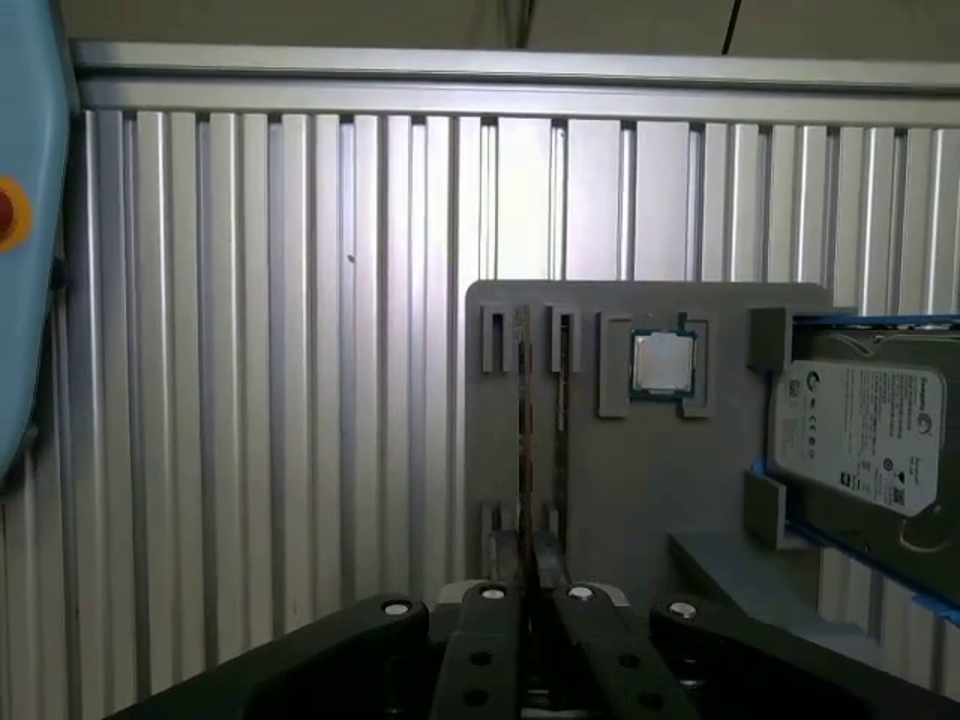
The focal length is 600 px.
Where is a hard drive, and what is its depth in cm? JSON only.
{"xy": [864, 404], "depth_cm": 25.6}
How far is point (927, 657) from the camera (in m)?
0.35
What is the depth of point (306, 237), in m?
0.33
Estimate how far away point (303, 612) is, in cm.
34.1
